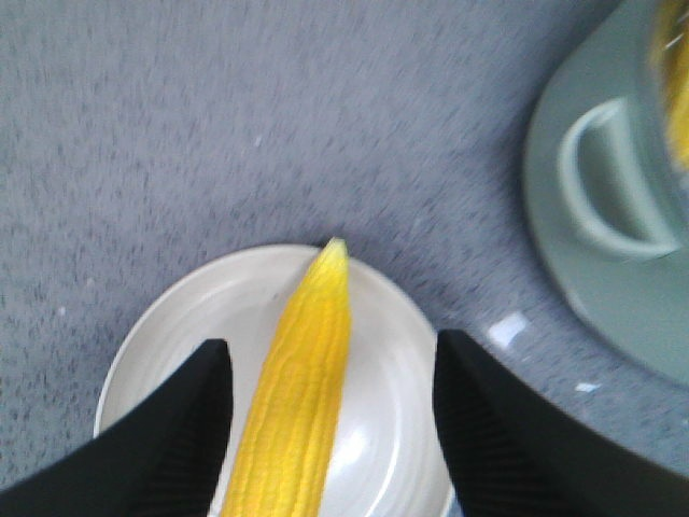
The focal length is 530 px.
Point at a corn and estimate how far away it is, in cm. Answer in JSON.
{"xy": [285, 446], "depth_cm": 25.4}
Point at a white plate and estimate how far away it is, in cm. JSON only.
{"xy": [389, 471], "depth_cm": 29.6}
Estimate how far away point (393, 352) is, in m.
0.31
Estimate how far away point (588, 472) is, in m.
0.07
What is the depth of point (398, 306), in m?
0.30
